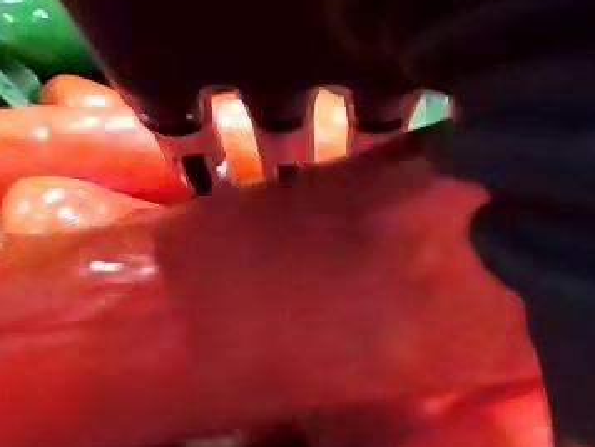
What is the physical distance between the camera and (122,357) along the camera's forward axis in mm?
114

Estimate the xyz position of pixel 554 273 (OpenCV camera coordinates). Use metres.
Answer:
(0.031, 0.006, 0.060)

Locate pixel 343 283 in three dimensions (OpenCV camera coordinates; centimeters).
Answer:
(1.0, 1.3, 10.5)

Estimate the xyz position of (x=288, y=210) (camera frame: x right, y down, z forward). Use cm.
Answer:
(-0.2, -0.3, 11.0)

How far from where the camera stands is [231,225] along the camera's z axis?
11.4cm

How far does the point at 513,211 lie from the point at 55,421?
0.11 metres

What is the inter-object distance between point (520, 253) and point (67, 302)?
0.314ft

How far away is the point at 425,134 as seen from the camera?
0.315 ft

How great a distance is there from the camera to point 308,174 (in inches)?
4.38

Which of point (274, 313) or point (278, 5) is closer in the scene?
point (278, 5)

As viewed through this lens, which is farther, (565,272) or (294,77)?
(294,77)

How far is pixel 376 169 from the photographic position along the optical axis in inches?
4.03

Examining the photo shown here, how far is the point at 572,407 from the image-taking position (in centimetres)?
6.5

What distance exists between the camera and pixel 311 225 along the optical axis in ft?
0.35

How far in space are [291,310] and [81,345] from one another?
0.162ft

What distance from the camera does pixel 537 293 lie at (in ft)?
0.20

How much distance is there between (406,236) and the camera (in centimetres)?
10.1

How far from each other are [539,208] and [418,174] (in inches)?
1.62

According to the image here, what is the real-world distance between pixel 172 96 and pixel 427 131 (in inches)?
1.91

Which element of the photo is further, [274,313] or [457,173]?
[274,313]

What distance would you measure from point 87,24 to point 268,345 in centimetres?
6.8
